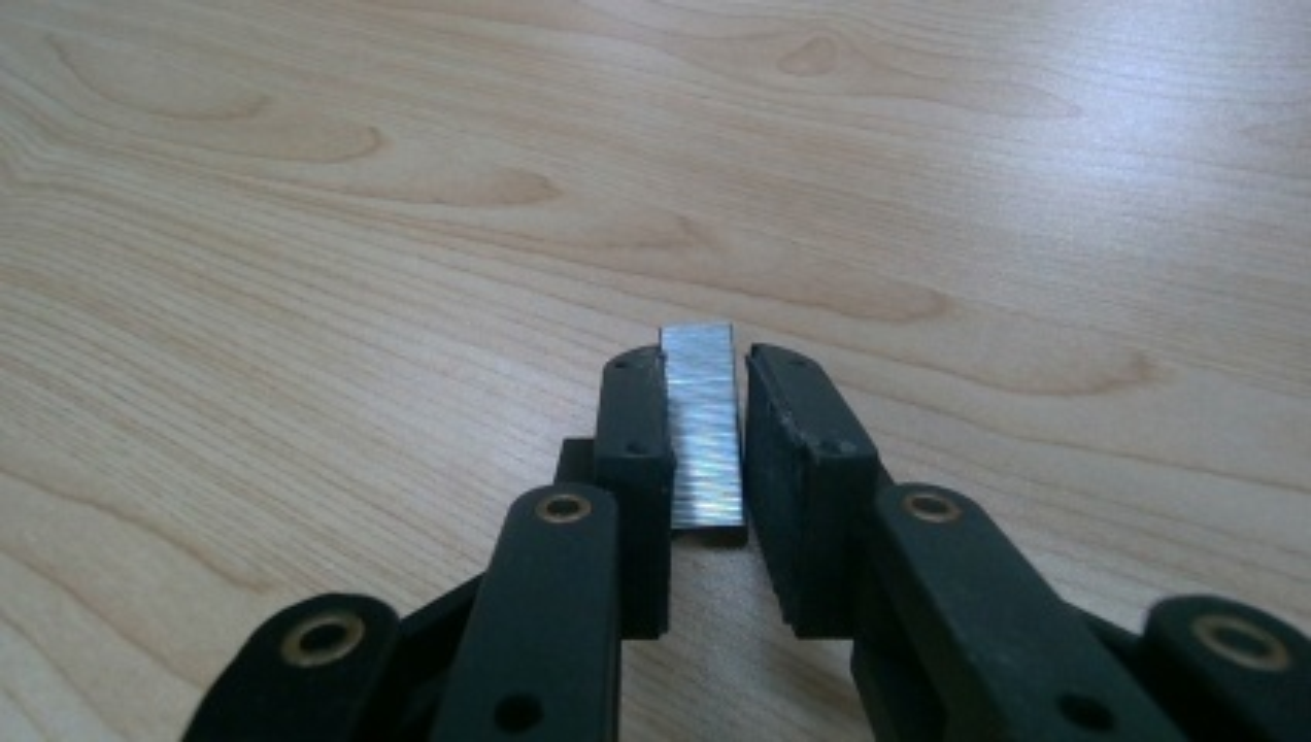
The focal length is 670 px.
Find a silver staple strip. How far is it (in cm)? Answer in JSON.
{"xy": [697, 353], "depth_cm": 10.0}
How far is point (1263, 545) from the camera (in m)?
0.10
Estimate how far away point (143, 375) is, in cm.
13.8
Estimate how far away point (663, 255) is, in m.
0.14
